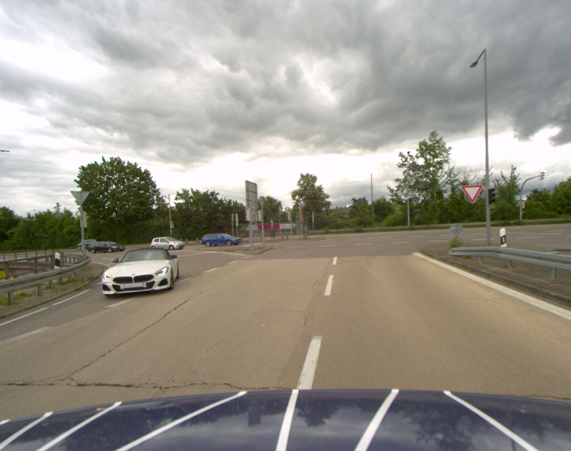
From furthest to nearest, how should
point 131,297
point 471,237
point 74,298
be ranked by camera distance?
point 471,237 → point 74,298 → point 131,297

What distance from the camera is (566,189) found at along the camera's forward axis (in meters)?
39.0

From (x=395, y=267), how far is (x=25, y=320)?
11558 millimetres

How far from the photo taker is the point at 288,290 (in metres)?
8.77

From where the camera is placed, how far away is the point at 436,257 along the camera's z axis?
13.2 meters

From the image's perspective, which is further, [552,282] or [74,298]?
[74,298]

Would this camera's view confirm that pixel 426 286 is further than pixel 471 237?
No

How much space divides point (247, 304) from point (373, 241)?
69.0 feet

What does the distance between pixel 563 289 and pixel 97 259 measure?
30450 mm

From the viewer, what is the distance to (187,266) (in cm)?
1675

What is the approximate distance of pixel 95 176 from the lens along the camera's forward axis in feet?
174

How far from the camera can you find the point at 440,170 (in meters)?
44.9

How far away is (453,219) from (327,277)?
42.0 metres

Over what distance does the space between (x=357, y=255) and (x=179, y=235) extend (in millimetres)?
43293

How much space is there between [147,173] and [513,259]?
6068 centimetres

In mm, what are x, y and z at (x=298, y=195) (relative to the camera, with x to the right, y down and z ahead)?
(2374, -4888, 50083)

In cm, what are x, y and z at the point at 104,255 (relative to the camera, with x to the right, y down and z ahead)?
(-1831, 314, 3059)

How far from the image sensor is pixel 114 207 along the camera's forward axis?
51220mm

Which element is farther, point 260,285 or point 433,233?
point 433,233

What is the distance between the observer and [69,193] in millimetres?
16356

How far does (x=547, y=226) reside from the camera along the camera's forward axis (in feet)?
103

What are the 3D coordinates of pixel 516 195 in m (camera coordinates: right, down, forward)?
(33.11, -4.32, 41.31)

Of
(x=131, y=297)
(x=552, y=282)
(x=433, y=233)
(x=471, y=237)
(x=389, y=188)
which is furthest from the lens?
(x=389, y=188)
